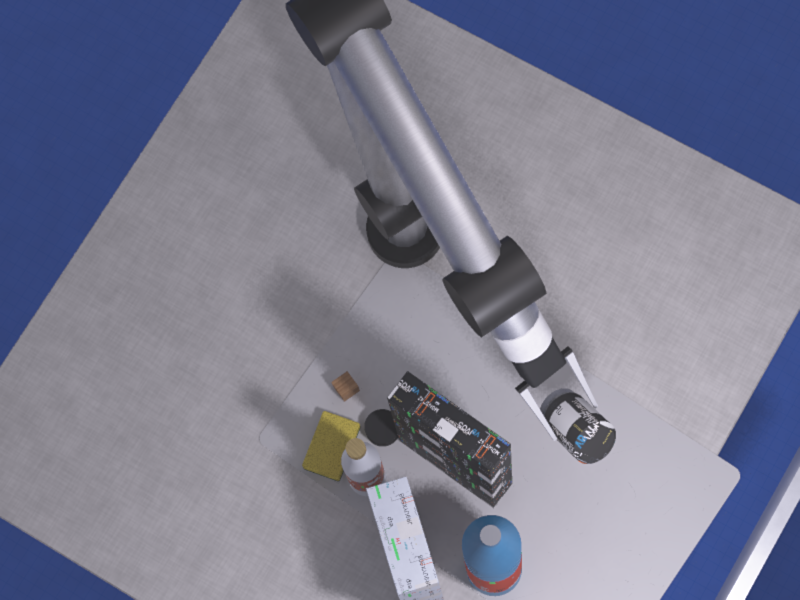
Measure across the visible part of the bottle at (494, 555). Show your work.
True size: about 8.5 cm
Edges: (463, 555), (521, 555)
Apparent size = 521 - 463 = 58 px
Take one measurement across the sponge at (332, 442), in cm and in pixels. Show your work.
True size: about 9.8 cm
Edges: (320, 474), (342, 417)
Apparent size = sqrt((342 - 320)^2 + (474 - 417)^2) = 61 px
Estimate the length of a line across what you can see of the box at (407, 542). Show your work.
True size: about 6.1 cm
Edges: (385, 549), (424, 538)
Apparent size = sqrt((424 - 385)^2 + (549 - 538)^2) = 41 px
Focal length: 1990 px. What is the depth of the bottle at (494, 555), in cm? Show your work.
Depth = focal length * true size / apparent size = 1990 * 8.5 / 58 = 291.6 cm
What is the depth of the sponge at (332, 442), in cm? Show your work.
Depth = focal length * true size / apparent size = 1990 * 9.8 / 61 = 319.7 cm
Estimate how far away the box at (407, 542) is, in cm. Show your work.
Depth = focal length * true size / apparent size = 1990 * 6.1 / 41 = 296.1 cm
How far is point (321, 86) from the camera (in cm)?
340.4
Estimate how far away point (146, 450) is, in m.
3.24
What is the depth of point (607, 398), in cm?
321.7
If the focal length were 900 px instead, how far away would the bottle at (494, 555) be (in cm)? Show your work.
Depth = focal length * true size / apparent size = 900 * 8.5 / 58 = 131.9 cm
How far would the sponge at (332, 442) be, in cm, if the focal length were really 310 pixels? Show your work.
Depth = focal length * true size / apparent size = 310 * 9.8 / 61 = 49.8 cm
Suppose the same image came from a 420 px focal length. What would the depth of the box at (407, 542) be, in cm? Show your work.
Depth = focal length * true size / apparent size = 420 * 6.1 / 41 = 62.5 cm
